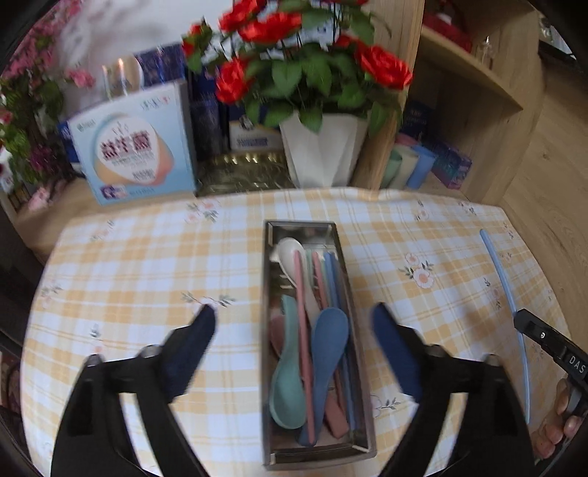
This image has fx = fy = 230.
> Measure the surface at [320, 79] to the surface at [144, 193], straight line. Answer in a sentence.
I get 42.8 cm.
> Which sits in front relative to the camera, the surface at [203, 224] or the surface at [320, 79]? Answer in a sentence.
The surface at [320, 79] is nearer the lens.
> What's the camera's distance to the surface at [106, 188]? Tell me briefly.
Looks like 37.5 cm.
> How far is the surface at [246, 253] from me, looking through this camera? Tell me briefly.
Depth: 31.0 cm.
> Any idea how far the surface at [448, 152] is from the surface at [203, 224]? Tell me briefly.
Roughly 69.6 cm.
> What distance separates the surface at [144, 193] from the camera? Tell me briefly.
Maybe 41.5 cm.
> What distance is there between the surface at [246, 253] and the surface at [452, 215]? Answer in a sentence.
It's about 46.1 cm.
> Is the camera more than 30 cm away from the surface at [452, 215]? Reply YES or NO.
YES
